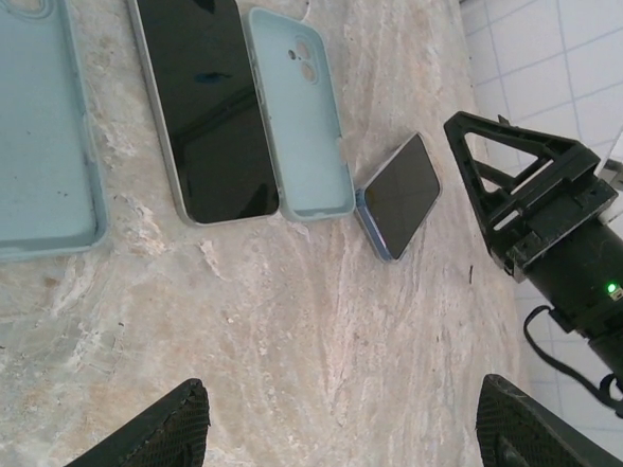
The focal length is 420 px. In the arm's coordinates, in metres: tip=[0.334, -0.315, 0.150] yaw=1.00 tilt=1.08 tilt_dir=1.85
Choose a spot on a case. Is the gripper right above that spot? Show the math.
Case: pixel (53, 207)
Going straight down, the gripper lands at: (99, 381)
Gap right in the image ≈ -0.030 m
Gap up in the image ≈ 0.074 m
Image right, in the arm's axes = (cos(yaw), sin(yaw)) = (cos(1.00), sin(1.00)) = (0.540, 0.841)
Image up, in the arm's axes = (-sin(yaw), cos(yaw)) = (-0.841, 0.540)
Move = gap right × image right + gap up × image up = -0.030 × (0.540, 0.841) + 0.074 × (-0.841, 0.540) = (-0.078, 0.015) m
Goal = tip + move = (0.334, -0.315) + (-0.078, 0.015) = (0.256, -0.300) m
Distance to move = √((-0.078)² + 0.015²) = 0.079 m
Lined up (within 0.02 m)? 0.079 ≥ 0.02, so no
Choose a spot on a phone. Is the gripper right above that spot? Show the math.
Phone: pixel (192, 45)
Going straight down, the gripper lands at: (99, 381)
Gap right in the image ≈ 0.022 m
Gap up in the image ≈ 0.185 m
Image right, in the arm's axes = (cos(yaw), sin(yaw)) = (cos(1.00), sin(1.00)) = (0.540, 0.841)
Image up, in the arm's axes = (-sin(yaw), cos(yaw)) = (-0.841, 0.540)
Move = gap right × image right + gap up × image up = 0.022 × (0.540, 0.841) + 0.185 × (-0.841, 0.540) = (-0.144, 0.118) m
Goal = tip + move = (0.334, -0.315) + (-0.144, 0.118) = (0.190, -0.197) m
Distance to move = √((-0.144)² + 0.118²) = 0.186 m
Lined up (within 0.02 m)? 0.186 ≥ 0.02, so no
